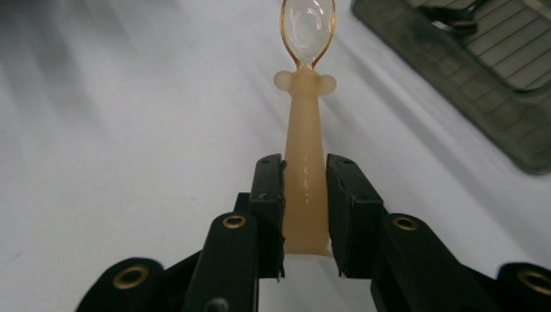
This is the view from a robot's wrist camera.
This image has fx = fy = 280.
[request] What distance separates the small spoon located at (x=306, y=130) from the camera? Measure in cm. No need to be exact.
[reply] 10
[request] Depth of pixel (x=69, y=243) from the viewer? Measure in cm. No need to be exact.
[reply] 14
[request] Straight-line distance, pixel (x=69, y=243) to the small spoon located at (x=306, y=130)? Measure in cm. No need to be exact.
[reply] 13
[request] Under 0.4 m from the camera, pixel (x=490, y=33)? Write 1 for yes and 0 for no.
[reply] 1
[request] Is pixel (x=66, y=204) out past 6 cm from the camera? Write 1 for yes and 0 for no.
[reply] 1
